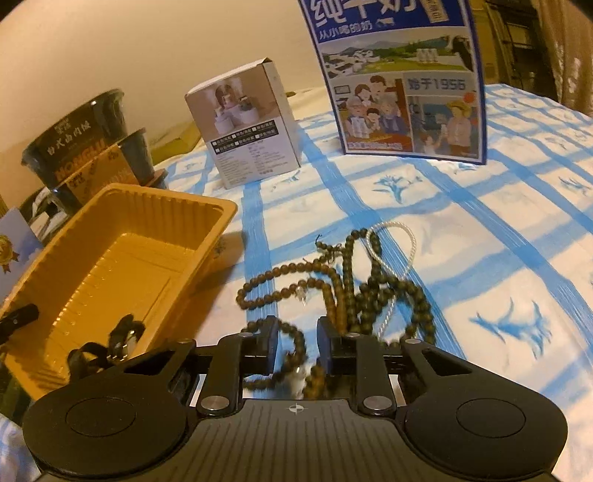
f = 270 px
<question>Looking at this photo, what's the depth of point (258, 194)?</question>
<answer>around 0.398 metres</answer>
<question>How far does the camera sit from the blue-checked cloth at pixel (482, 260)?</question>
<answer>around 0.190 metres</answer>
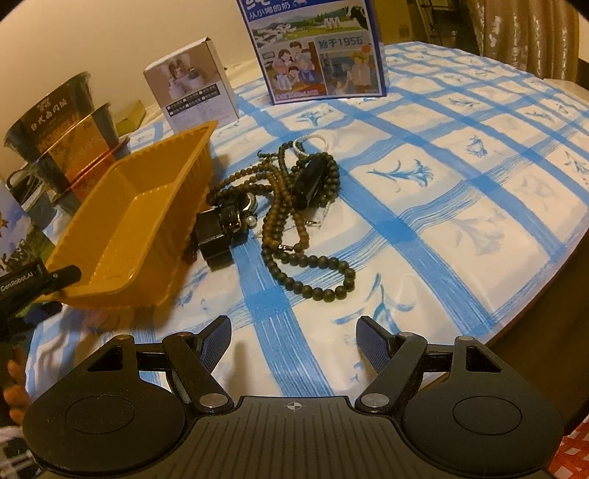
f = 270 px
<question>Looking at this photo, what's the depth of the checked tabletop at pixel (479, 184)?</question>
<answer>around 0.217 metres</answer>
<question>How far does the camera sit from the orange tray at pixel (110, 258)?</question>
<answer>around 0.305 metres</answer>
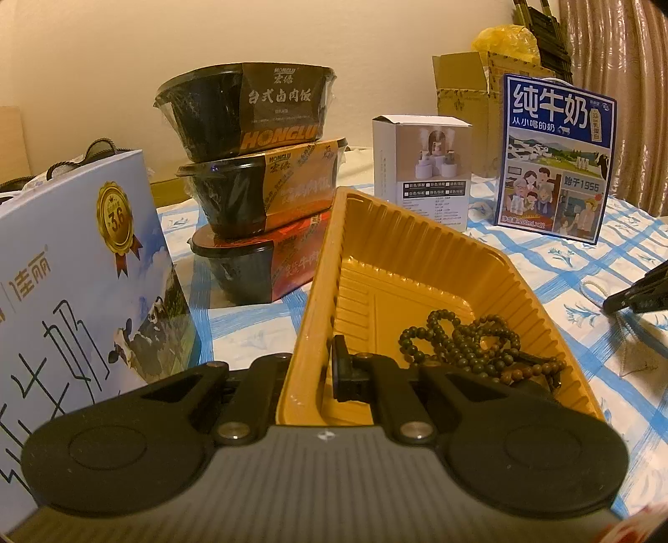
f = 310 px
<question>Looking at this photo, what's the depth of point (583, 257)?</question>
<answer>around 0.384 metres</answer>
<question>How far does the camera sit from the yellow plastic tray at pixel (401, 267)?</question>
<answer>around 0.324 metres</answer>
